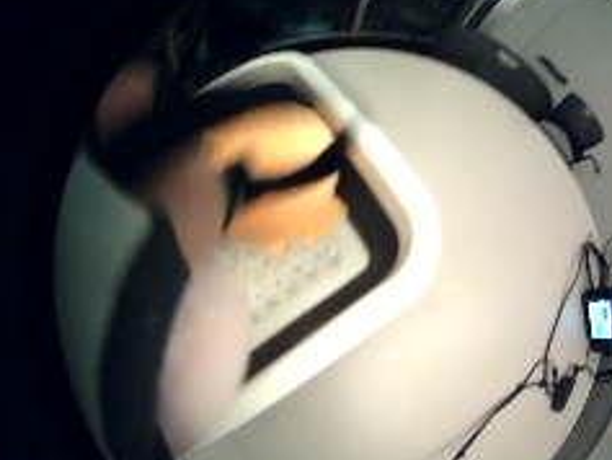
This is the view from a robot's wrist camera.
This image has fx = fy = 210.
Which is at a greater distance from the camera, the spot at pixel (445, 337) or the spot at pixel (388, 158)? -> The spot at pixel (445, 337)
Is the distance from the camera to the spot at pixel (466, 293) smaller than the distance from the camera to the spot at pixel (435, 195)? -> Yep
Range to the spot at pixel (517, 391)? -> 14.3 cm
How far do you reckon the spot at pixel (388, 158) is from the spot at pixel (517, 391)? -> 41.9 cm
